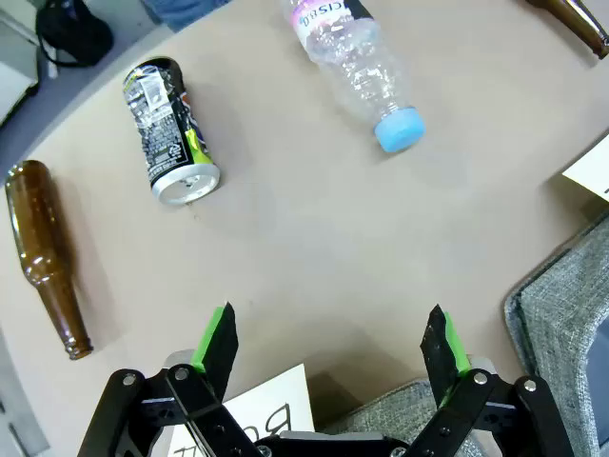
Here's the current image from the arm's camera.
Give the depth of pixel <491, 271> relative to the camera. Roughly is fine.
0.22 metres
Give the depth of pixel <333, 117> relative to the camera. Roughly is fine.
0.25 metres
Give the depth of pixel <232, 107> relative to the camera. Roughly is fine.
0.26 metres
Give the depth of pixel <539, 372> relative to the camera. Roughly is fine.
0.19 metres
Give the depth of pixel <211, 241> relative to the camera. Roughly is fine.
0.26 metres
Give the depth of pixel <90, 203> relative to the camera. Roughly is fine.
0.28 metres
